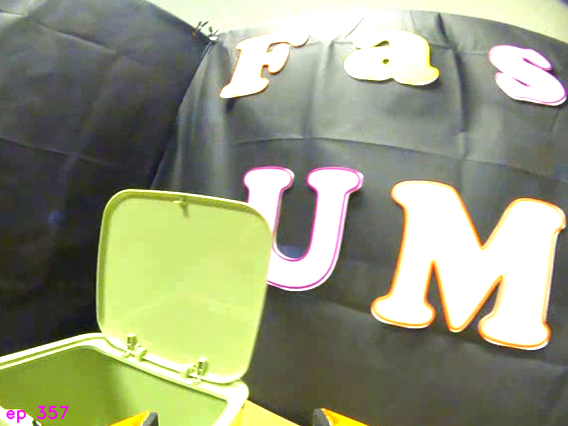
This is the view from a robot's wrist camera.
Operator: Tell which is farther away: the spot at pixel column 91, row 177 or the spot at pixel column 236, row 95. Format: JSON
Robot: {"result": "spot at pixel column 236, row 95"}
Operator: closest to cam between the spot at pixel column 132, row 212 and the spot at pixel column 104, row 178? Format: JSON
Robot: {"result": "spot at pixel column 132, row 212"}
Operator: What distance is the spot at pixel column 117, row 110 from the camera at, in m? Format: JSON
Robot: {"result_m": 0.835}
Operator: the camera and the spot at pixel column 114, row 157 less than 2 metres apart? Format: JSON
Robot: {"result": true}
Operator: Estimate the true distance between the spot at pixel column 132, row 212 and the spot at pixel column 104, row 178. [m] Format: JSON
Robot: {"result_m": 0.665}
